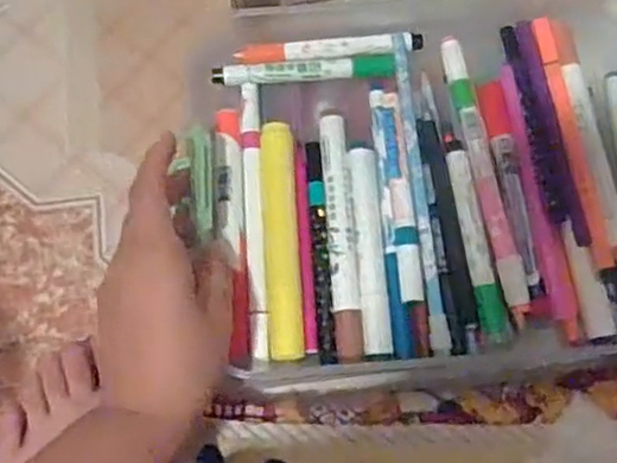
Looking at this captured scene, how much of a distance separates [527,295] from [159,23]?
0.315 metres

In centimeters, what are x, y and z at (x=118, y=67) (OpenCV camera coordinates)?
(-13.1, -11.4, 53.3)

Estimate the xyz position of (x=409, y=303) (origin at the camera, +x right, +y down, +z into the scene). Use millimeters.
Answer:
(56, 39, 422)

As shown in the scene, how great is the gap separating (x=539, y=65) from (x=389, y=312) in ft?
0.570

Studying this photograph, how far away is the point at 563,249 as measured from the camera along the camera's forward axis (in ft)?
1.370

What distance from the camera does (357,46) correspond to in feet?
1.524

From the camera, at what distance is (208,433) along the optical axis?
426 mm

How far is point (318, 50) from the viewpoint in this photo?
46.8 centimetres

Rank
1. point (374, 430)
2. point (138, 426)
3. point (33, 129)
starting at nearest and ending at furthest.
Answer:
point (138, 426) → point (374, 430) → point (33, 129)

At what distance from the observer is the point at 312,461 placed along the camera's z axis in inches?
16.04

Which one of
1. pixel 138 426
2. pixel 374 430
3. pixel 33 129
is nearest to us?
pixel 138 426

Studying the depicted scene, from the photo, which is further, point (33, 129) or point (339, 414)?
point (33, 129)

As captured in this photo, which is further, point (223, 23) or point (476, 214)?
point (223, 23)

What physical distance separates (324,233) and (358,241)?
2.1cm

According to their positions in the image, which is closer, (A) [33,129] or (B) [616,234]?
(B) [616,234]

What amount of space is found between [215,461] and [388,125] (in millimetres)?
211

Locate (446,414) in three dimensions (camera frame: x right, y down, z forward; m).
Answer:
(0.074, 0.098, 0.413)

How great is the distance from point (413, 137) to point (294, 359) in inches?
5.64

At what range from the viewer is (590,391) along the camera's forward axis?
413mm

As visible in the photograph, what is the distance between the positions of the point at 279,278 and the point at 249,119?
0.331 feet

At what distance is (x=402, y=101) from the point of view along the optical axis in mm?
448

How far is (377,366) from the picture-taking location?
0.418 m

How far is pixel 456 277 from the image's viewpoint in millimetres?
422
